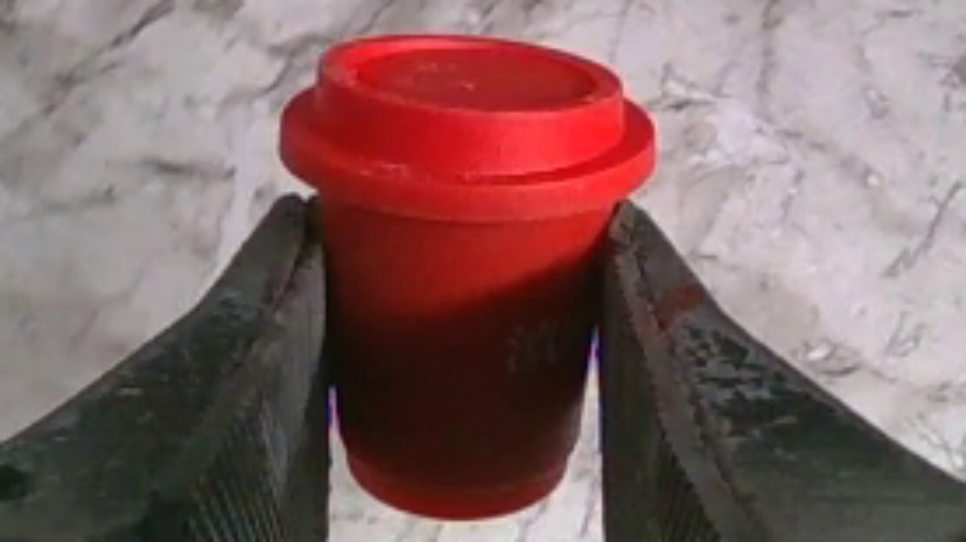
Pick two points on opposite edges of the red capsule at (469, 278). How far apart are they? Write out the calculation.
Physical size ≈ 4.9 cm
Edges: (469, 36), (469, 519)
Apparent size = 519 - 36 = 483 px
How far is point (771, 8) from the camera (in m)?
0.353
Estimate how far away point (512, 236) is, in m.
0.123
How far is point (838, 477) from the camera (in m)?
0.077
